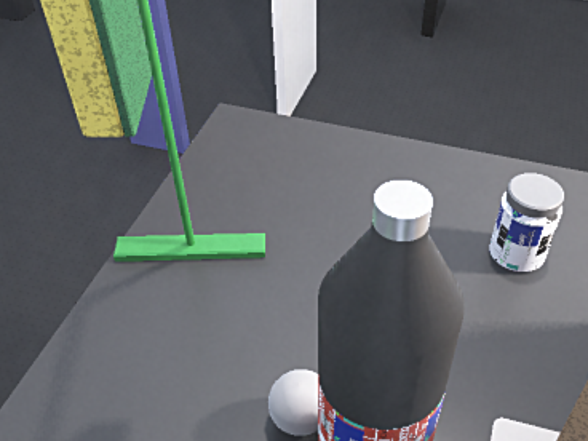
Please determine how far apart the bottle seen at (384, 360) and the sponge seen at (93, 15) are. Answer: Around 9.1 inches
If I'm looking through this camera, how far away is the bottle seen at (384, 360)? Answer: Around 14.5 inches
How much distance lies between the spot at pixel (401, 285) and the ball seen at (294, 403), point to point? Answer: Around 9.3 inches
Is the sponge seen at (93, 15) further away from the camera than the ball seen at (294, 403)? Write 1 for yes and 0 for no. Answer: 0
